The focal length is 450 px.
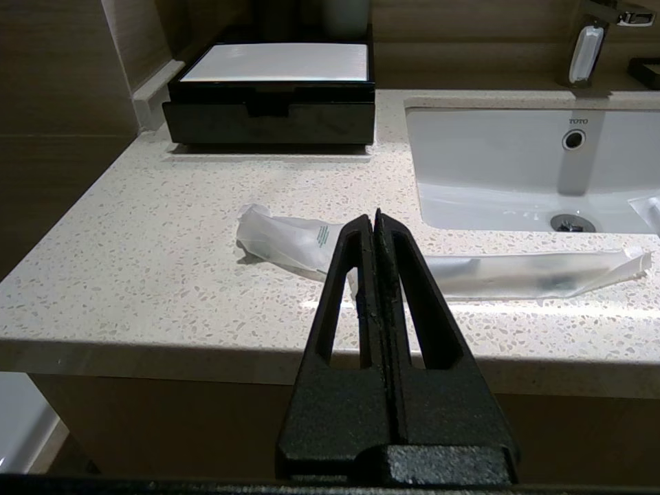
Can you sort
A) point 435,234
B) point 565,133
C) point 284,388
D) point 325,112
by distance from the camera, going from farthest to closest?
1. point 565,133
2. point 325,112
3. point 435,234
4. point 284,388

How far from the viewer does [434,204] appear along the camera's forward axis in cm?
65.0

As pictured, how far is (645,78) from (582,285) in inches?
19.33

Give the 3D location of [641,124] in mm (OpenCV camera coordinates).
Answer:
(429, -170, 606)

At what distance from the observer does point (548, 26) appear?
641mm

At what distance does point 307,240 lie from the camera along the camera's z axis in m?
0.329

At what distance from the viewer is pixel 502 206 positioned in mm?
654

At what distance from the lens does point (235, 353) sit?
11.17 inches

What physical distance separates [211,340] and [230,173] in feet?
0.704

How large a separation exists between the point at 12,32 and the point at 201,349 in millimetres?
424

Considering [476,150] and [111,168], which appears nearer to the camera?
[111,168]

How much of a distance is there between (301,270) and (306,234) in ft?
0.089

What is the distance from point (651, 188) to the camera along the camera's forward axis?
25.95 inches

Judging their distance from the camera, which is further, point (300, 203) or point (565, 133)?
point (565, 133)

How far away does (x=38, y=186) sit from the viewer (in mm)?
591

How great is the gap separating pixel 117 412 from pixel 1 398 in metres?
0.262

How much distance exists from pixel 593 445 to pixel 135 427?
36.8cm

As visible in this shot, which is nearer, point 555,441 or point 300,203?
point 555,441

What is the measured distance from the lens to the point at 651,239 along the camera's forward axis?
1.157 feet

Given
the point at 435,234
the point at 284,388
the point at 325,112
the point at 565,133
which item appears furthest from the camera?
the point at 565,133

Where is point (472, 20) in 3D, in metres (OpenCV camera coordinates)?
(0.207, -0.331, 0.647)

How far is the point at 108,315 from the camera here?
0.304 m

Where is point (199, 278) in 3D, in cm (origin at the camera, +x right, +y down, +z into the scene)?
(-9.7, 2.3, 33.0)
